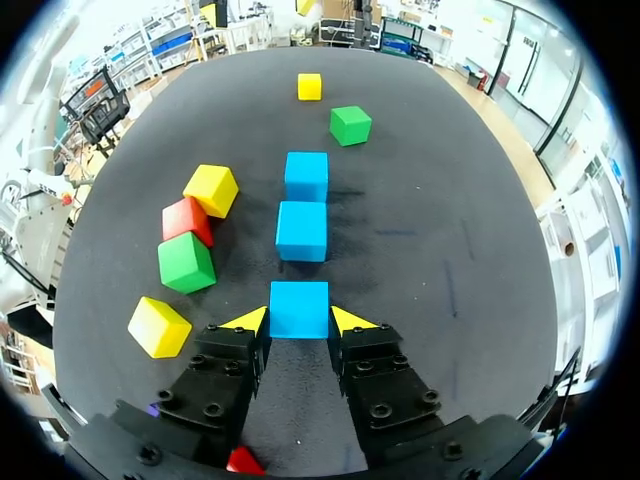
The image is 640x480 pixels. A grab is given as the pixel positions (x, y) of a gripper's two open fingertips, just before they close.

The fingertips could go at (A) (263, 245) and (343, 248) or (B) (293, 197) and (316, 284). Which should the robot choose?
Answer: A

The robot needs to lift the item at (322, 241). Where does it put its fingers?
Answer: [[267, 238], [340, 239]]

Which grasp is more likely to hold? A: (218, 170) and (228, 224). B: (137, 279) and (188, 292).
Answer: A

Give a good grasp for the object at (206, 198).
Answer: [[156, 233], [237, 231]]

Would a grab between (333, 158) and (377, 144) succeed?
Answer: No

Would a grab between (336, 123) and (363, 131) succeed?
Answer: No

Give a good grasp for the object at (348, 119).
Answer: [[319, 136], [375, 127]]

